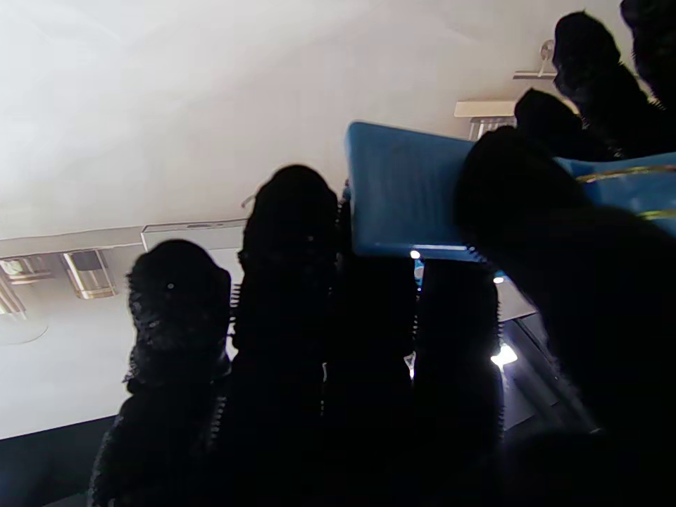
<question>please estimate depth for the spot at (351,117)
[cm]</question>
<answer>63.6 cm</answer>
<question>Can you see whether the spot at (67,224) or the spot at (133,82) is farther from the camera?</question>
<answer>the spot at (67,224)</answer>
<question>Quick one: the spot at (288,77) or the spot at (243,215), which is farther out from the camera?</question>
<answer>the spot at (243,215)</answer>
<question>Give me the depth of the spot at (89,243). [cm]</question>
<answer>62.6 cm</answer>
